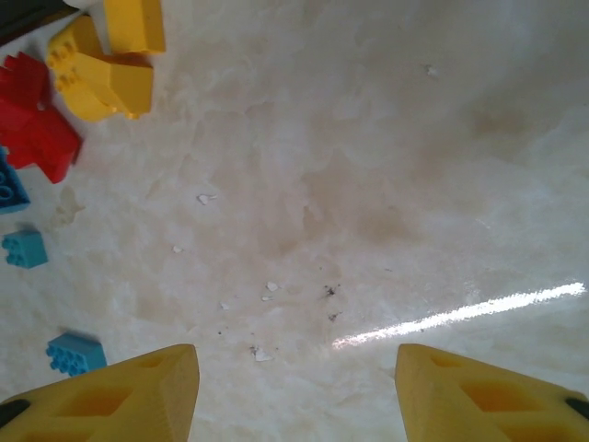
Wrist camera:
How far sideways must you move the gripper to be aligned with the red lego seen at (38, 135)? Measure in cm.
Left 19.3 centimeters
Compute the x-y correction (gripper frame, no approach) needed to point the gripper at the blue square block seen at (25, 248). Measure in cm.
Left 25.7 centimeters, down 9.6 centimeters
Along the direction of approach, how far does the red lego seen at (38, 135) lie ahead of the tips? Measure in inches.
8.0 inches
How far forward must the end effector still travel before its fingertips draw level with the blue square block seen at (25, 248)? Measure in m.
0.231 meters
